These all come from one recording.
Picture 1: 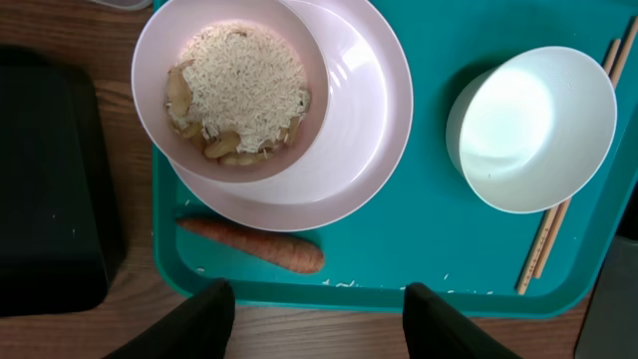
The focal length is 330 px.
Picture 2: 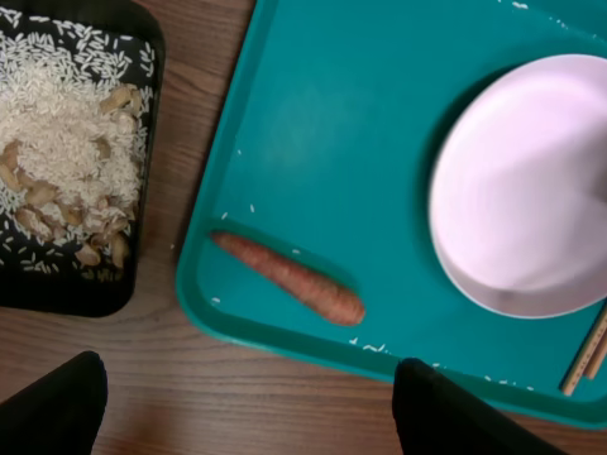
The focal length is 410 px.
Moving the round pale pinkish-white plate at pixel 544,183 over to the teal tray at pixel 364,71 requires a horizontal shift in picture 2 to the left.
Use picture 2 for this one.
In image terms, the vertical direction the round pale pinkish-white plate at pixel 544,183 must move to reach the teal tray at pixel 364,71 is up.
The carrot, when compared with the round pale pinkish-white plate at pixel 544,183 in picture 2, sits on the left.
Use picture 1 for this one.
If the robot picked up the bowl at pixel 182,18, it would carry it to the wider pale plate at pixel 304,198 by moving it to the right in the frame.
